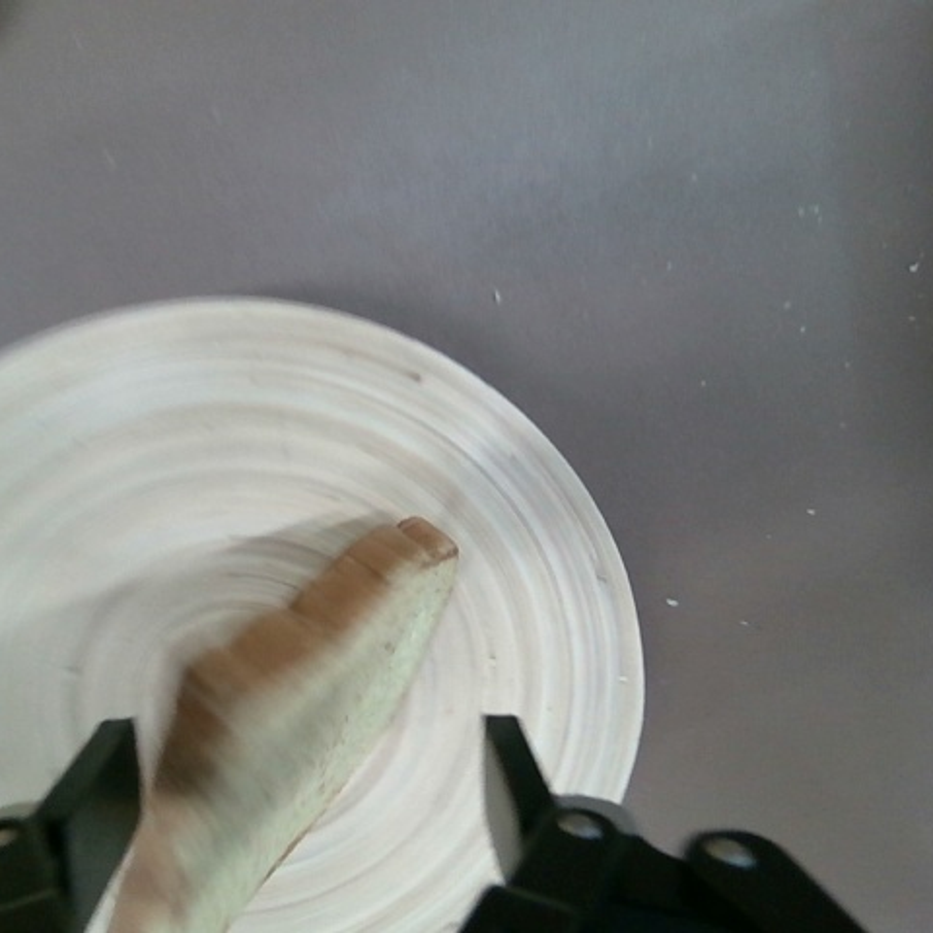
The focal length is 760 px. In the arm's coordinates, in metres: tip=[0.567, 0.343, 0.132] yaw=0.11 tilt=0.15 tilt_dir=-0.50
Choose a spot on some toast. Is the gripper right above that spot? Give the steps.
Toast: at (286, 731)
Spot straight below the gripper: (309, 730)
Error right in the picture ≈ -0.005 m
Error up in the picture ≈ 0.003 m
Picture right, in the arm's axes = (cos(yaw), sin(yaw)) = (cos(0.11), sin(0.11)) = (0.994, 0.110)
Picture up, in the arm's axes = (-sin(yaw), cos(yaw)) = (-0.110, 0.994)
Move = error right × picture right + error up × picture up = -0.005 × (0.994, 0.110) + 0.003 × (-0.110, 0.994) = (-0.005, 0.002) m
Goal = tip + move = (0.567, 0.343) + (-0.005, 0.002) = (0.562, 0.345) m
Length of the move = √((-0.005)² + 0.002²) = 0.005 m
Lined up (within 0.02 m)? 0.005 < 0.02, so yes
